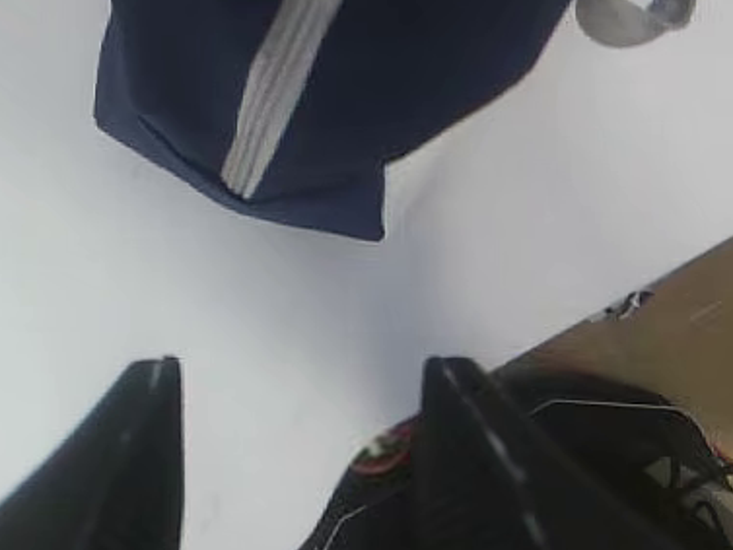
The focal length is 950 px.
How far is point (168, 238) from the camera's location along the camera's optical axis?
16.07 inches

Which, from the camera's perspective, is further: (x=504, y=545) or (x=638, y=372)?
(x=638, y=372)

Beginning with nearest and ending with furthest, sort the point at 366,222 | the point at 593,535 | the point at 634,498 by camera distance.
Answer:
the point at 593,535, the point at 366,222, the point at 634,498

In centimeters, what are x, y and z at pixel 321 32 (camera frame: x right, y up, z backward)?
(-1.1, 6.2, -24.0)

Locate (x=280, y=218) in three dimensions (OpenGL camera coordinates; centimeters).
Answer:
(-3.2, 2.1, -35.6)

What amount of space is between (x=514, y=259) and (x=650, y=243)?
64 millimetres

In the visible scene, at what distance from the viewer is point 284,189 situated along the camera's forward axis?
31.9 centimetres

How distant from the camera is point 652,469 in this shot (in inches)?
39.44

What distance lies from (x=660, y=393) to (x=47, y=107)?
3.262ft

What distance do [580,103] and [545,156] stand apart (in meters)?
0.031

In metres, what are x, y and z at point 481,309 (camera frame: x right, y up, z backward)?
(0.050, -0.015, -0.431)

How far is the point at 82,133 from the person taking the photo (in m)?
0.405

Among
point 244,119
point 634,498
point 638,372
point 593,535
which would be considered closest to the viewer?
point 593,535

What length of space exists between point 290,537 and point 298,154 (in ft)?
0.633

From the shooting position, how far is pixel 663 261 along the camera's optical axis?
44.9 cm

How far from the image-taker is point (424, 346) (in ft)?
1.396

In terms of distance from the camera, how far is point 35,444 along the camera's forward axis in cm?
39.2

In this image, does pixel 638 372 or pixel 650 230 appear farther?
pixel 638 372

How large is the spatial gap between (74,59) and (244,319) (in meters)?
0.137

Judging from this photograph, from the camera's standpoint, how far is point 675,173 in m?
0.454

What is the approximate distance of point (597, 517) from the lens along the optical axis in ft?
0.281

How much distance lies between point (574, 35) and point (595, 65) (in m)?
0.017
